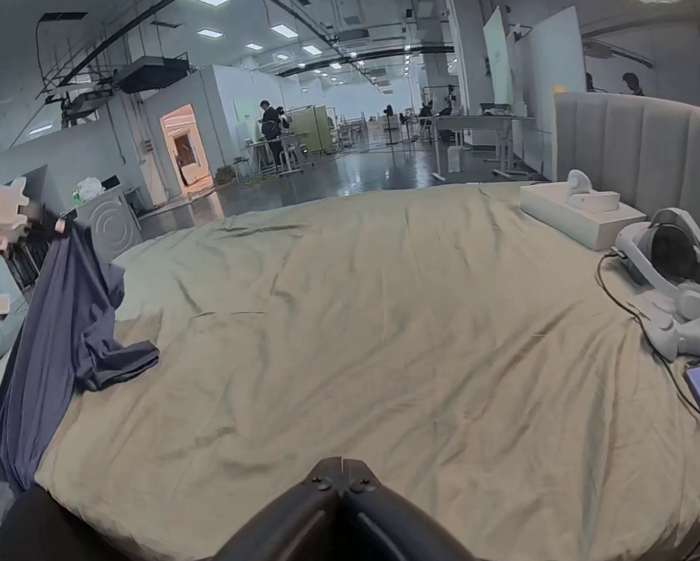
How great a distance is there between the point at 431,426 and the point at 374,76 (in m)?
7.412

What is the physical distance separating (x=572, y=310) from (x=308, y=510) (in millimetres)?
454

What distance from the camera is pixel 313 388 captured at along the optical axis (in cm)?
33.1

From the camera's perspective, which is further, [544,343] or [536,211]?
[536,211]

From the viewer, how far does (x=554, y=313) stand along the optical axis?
0.376 meters

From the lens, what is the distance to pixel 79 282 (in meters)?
0.401

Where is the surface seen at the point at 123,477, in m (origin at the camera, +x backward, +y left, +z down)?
(-0.235, 0.260, 0.211)

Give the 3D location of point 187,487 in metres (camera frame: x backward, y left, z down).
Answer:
(-0.227, 0.161, 0.197)

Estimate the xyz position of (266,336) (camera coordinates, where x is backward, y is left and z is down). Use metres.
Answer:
(-0.432, 0.122, 0.079)

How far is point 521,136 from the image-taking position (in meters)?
3.555

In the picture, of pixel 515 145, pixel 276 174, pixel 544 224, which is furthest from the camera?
pixel 276 174

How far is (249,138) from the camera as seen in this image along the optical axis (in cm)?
648.1

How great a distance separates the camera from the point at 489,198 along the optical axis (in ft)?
2.809

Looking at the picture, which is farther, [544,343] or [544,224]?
[544,224]

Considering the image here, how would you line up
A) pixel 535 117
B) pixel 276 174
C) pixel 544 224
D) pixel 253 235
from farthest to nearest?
pixel 276 174 → pixel 535 117 → pixel 253 235 → pixel 544 224

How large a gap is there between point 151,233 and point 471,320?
5.153 metres

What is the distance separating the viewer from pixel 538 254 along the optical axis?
0.528 m

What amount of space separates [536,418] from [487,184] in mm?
952

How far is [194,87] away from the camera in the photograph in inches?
226.90

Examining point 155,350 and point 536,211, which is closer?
point 155,350

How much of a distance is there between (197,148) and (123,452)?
784.7 cm

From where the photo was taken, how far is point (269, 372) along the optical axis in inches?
14.33

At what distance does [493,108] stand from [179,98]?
6699 mm
